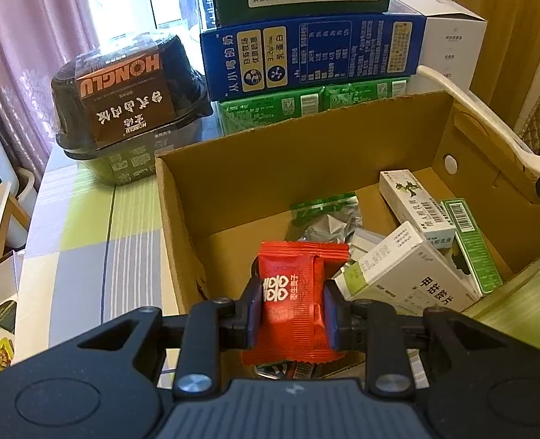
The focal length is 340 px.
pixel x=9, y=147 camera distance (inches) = 48.6
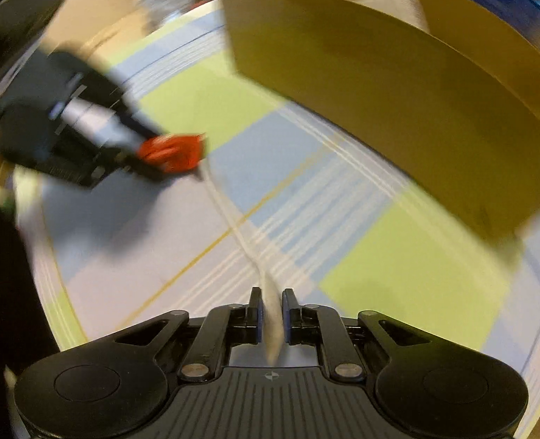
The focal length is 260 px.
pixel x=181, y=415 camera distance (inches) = 1.5
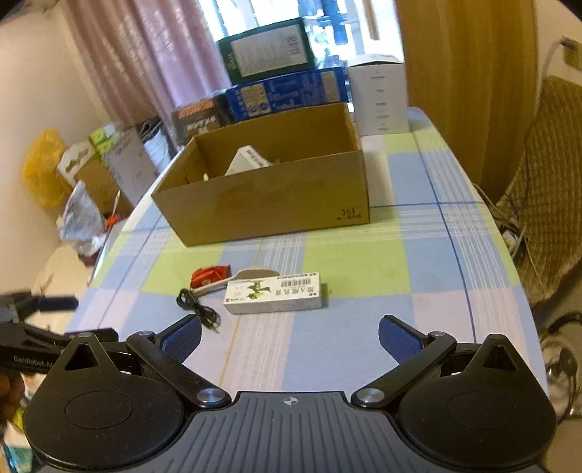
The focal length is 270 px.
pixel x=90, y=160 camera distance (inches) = 46.7
